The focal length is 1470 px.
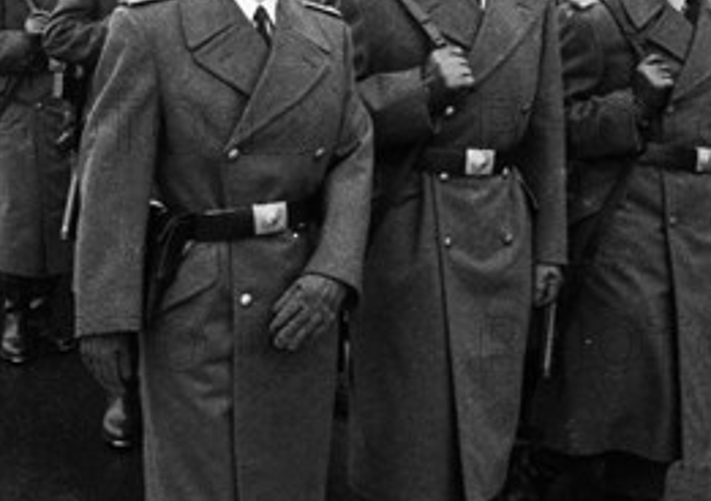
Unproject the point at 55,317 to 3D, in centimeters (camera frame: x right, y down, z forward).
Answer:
(-167, 37, 811)

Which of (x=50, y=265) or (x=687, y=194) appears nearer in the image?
(x=687, y=194)

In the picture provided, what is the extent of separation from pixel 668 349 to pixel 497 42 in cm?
127

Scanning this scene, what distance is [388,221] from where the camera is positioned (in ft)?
14.3

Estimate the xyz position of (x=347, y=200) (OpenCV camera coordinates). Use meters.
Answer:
(-0.02, -0.13, 3.85)

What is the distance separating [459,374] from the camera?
4312 millimetres

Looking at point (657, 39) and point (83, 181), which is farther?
point (657, 39)

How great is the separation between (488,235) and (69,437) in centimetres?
253

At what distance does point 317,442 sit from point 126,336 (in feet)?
1.96

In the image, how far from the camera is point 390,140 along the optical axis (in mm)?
4233

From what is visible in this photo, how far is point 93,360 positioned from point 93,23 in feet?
10.3

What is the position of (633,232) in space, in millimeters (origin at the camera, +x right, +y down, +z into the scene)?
(904, -59, 4953)

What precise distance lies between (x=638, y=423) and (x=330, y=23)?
1.83 m

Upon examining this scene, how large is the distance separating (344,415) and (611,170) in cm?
214

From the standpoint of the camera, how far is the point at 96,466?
5.80m

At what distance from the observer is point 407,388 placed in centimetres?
433

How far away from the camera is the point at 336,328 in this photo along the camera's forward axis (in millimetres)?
3966

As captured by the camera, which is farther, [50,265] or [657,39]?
[50,265]

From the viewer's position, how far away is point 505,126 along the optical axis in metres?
4.39

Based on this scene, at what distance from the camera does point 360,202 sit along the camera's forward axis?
3863 millimetres

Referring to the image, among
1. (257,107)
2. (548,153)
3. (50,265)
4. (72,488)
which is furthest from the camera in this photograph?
(50,265)

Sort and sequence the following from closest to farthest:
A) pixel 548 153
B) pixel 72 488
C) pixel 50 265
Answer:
pixel 548 153, pixel 72 488, pixel 50 265

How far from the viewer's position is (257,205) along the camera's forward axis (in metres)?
3.75
